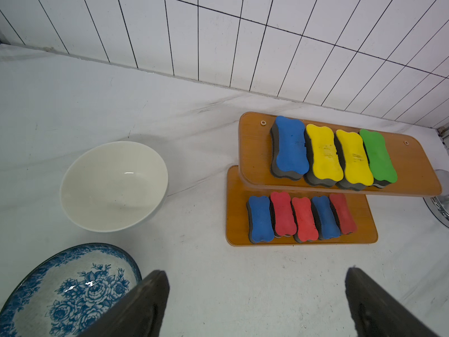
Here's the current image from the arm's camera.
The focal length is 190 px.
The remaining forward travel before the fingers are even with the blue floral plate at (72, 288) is 77 millimeters.
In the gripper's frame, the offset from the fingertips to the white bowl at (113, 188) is 211 millimeters to the left, 67 millimeters down and 183 millimeters forward.
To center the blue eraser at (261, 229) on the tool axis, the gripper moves 16 millimeters to the right and 121 millimeters down.
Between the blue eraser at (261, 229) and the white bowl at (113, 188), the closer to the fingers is the blue eraser.
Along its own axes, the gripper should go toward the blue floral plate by 211 millimeters to the left and 129 millimeters down.
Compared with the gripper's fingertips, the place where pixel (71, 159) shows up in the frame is higher.
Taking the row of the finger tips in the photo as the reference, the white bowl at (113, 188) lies above it.
